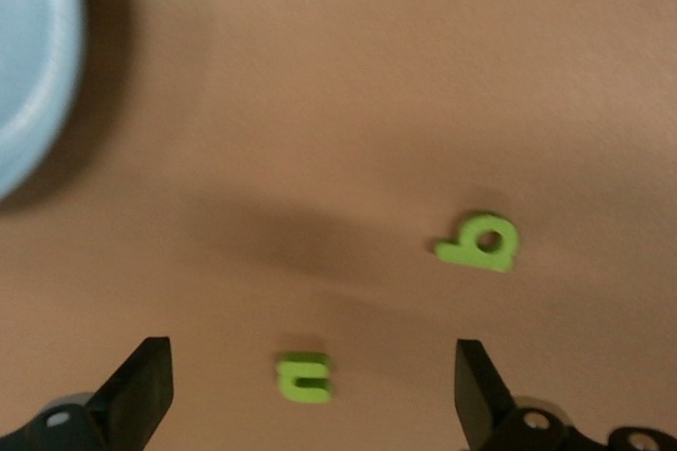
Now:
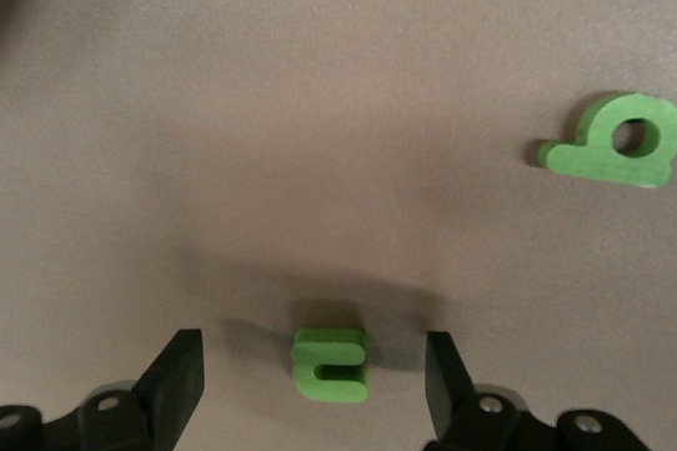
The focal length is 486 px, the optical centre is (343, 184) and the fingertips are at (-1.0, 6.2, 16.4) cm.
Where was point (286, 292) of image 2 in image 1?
[274, 329]
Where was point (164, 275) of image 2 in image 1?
[186, 315]
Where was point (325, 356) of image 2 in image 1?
[300, 372]
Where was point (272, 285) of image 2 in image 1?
[265, 324]
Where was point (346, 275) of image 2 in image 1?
[314, 318]
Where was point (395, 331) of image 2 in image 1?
[347, 356]
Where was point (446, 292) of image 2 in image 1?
[380, 331]
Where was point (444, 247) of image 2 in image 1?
[377, 303]
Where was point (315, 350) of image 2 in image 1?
[293, 368]
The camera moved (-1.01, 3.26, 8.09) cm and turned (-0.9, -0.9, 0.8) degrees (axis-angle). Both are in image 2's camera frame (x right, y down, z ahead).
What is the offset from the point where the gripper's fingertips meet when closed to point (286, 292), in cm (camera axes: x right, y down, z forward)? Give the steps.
Match in image 1: (274, 329)
Lens distortion: small
With the camera's turn undone = (274, 329) rotated by (0.9, 0.9, -0.8) degrees = (284, 321)
Parallax in y = 321 - 292 = 29 px
Pixels from centre = 321 - 184 = 137 px
Depth = (focal length * move down - pixels from centre * move ahead) / parallax = (486 * 3.26 - 137 * 8.09) / 29 = (1584.36 - 1108.33) / 29 = 476.03 / 29 = 16.4 cm
Right of the camera = (x - centre x) * depth / focal length = (286 - 343) * 16.4 / 486 = -1.9 cm
Down from the camera = (y - centre y) * depth / focal length = (292 - 184) * 16.4 / 486 = 3.6 cm
From the fingertips = (right, down, depth) - fingertips = (-1.9, 3.6, 16.4) - (-1.0, 6.2, 16.4) = (-0.9, -2.6, 0.0) cm
Between the fingers? no
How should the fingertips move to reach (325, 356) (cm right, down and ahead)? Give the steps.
Match in image 1: (300, 372)
Lens distortion: small, but the point shifts too little to triangulate reliably
Depth by eye: about 15.0 cm
Right of the camera = (x - centre x) * depth / focal length = (325 - 343) * 15.0 / 486 = -0.6 cm
Down from the camera = (y - centre y) * depth / focal length = (356 - 184) * 15.0 / 486 = 5.3 cm
From the fingertips = (right, down, depth) - fingertips = (-0.6, 5.3, 15.0) - (-1.0, 6.2, 16.4) = (0.4, -0.9, -1.4) cm
Between the fingers? yes
